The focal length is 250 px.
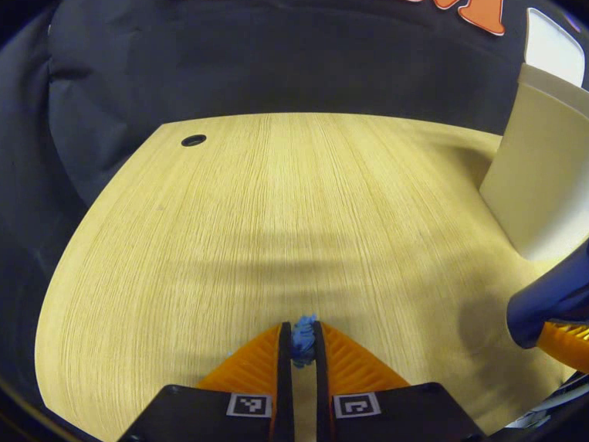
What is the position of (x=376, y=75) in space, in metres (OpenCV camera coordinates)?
(0.167, -0.342, 0.409)

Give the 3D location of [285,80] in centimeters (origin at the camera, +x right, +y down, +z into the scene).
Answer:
(-2.0, -31.7, 42.1)

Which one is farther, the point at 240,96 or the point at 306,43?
the point at 240,96

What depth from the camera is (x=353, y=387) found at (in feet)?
0.220

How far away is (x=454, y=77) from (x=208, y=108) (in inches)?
21.59

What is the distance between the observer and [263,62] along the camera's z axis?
383 mm

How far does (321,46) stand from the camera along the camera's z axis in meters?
0.356

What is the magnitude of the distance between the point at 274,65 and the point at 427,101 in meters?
0.346

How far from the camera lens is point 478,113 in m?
0.448

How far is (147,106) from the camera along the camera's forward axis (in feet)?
1.382

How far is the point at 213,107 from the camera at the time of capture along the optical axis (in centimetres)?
45.9

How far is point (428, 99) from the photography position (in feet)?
1.436

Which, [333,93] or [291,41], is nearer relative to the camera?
[291,41]

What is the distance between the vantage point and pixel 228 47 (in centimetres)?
34.5

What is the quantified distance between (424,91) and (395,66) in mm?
96

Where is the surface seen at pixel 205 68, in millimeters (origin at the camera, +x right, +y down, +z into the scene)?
(-176, -341, 378)

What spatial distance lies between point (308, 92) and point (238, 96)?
0.145 meters

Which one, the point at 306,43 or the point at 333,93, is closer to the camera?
the point at 306,43

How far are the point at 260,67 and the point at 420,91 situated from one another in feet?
1.135

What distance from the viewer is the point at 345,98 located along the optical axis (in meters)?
0.460

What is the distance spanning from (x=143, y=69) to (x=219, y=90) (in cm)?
18.4
